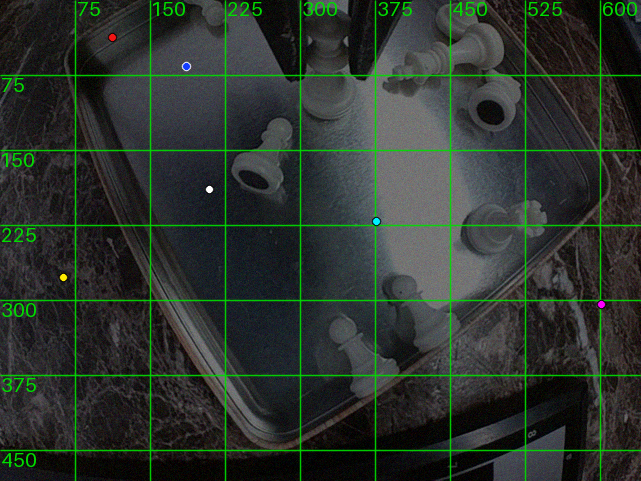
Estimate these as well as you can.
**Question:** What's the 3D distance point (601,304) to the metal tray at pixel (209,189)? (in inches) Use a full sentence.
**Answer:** Point (601,304) and the metal tray at pixel (209,189) are 6.6 in apart.

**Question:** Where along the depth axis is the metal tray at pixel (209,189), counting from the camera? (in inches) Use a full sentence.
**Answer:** Measured from the camera, the metal tray at pixel (209,189) is 4.2 in away.

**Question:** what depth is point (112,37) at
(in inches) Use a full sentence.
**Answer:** The distance from the camera to point (112,37) is 4.1 in.

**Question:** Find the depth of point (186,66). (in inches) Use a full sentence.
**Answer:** The camera sees point (186,66) at a depth of 4.4 in.

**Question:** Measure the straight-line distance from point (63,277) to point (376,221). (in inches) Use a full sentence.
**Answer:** The distance separating point (63,277) and point (376,221) is roughly 4.5 in.

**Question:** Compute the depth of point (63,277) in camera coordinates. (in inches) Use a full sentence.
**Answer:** Seen from the camera, point (63,277) lies at a depth of 3.9 in.

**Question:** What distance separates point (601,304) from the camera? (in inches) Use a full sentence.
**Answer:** The range from the camera to point (601,304) is 4.6 in.

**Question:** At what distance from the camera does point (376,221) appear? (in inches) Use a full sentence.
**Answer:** The depth of point (376,221) is 4.4 in.

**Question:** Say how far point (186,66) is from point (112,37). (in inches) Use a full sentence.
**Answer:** Point (112,37) lies at a distance from point (186,66) of about 1.6 in.

